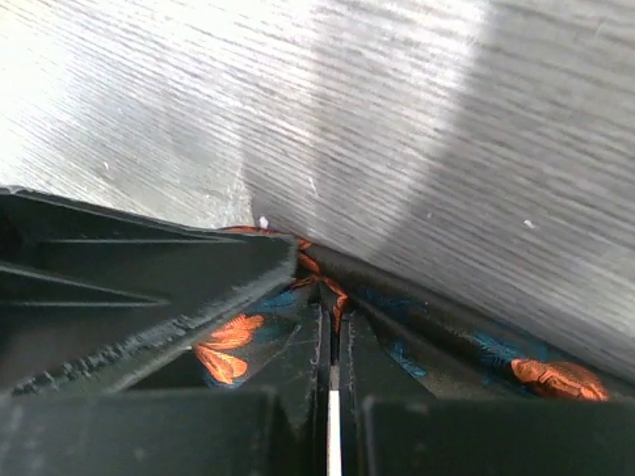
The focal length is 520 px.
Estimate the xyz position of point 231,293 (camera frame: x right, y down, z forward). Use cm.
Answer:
(-2.2, 1.4, 13.3)

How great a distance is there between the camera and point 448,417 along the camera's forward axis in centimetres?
3.6

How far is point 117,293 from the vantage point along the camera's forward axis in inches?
5.13

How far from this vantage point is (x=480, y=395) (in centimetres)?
12.0

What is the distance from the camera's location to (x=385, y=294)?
5.34 inches

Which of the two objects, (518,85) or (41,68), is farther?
(41,68)

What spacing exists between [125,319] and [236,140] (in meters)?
0.055

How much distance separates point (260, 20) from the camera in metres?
0.115

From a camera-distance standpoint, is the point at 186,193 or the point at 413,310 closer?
the point at 413,310

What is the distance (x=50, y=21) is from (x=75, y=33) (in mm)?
12

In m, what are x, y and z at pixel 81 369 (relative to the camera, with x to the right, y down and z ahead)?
(-0.052, 0.029, 0.115)

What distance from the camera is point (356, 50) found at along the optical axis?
104 mm

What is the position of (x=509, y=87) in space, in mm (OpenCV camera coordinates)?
(33, -26, 88)

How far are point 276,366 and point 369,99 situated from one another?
5.8 centimetres

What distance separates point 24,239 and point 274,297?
0.070 m

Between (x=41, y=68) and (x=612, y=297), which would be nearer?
(x=612, y=297)

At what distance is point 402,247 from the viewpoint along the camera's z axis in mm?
127

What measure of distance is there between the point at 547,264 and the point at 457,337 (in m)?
0.032

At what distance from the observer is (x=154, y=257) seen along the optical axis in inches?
5.56

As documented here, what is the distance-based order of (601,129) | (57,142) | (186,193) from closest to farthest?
(601,129), (186,193), (57,142)

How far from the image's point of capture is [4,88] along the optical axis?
218mm

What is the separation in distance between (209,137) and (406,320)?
7.6cm

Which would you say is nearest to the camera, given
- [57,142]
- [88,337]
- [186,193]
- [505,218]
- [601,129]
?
[601,129]
